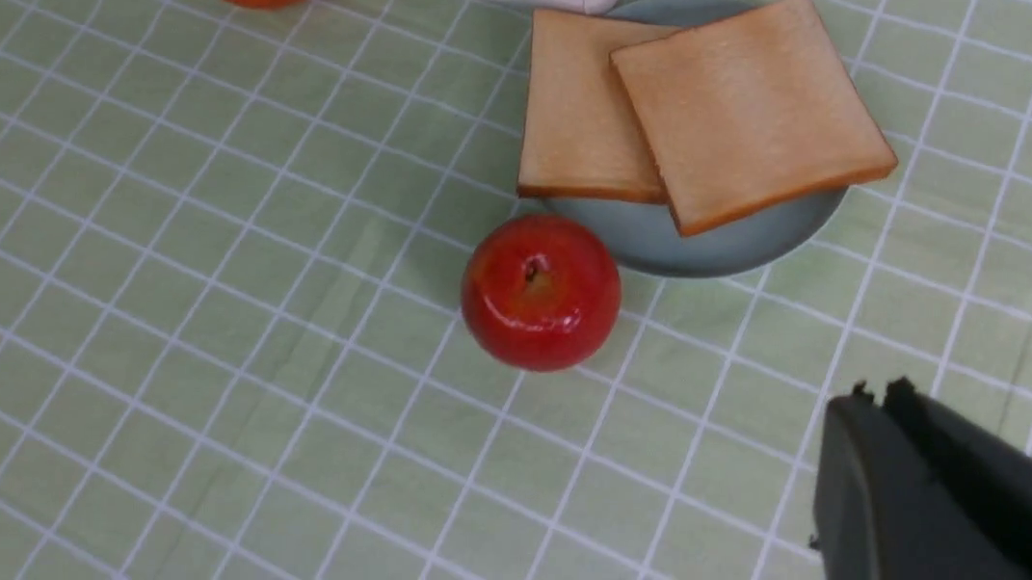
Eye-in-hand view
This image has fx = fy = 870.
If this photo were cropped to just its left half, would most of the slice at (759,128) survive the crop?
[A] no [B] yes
A
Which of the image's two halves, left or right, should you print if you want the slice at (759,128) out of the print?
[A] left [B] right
A
